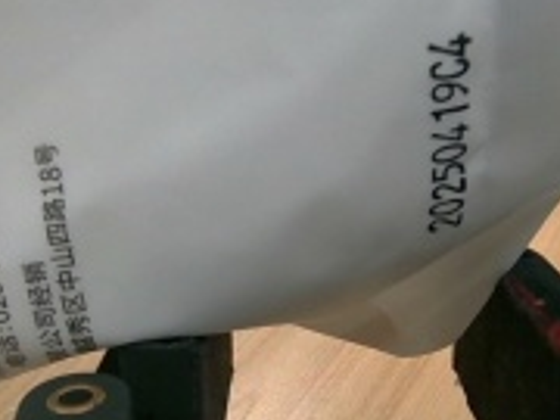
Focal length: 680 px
- Camera-to-point at 206,231 range?
Options: 8 cm | 15 cm
- 8 cm
- What distance separates the point at 51,29 from the camera?
Options: 12 cm | 4 cm | 8 cm | 6 cm
- 8 cm
- Can you estimate how far the point at 390,325 is from the point at 384,60?
Options: 5 cm | 3 cm
- 3 cm
- I'd like to know the distance between the point at 511,88 and the point at 328,98. A rough figure will do.
- 2 cm
- Guess how far the point at 511,88 is from the lens.
Options: 3 cm | 7 cm
- 7 cm
